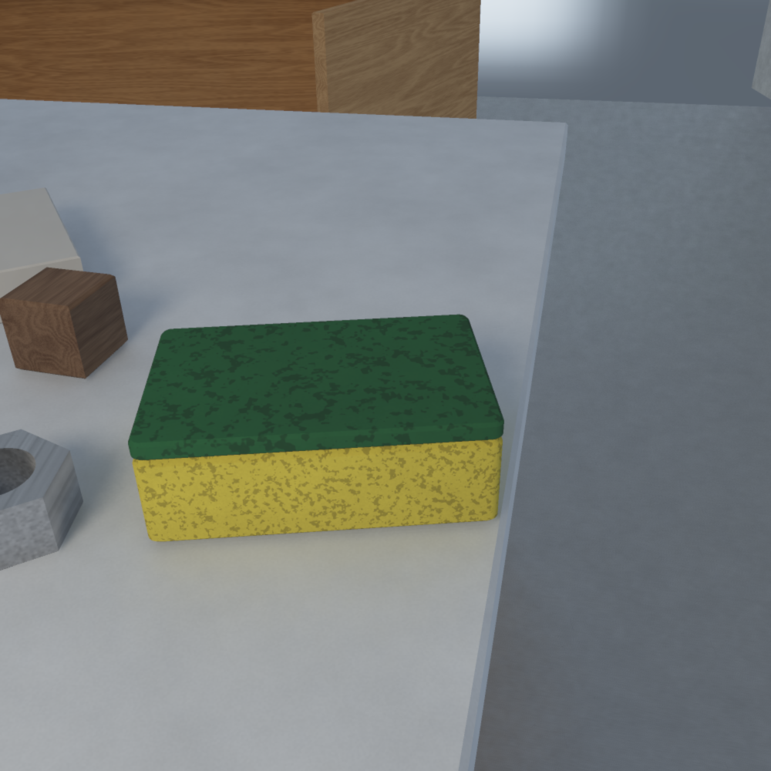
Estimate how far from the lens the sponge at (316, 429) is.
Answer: It's 233 mm away.
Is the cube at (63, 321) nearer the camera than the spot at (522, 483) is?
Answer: yes
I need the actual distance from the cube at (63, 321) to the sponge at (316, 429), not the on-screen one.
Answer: Roughly 135 mm in a straight line.
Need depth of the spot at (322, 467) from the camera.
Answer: I'd say 237 mm.
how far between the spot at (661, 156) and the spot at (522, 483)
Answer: It comes to 2319 mm.
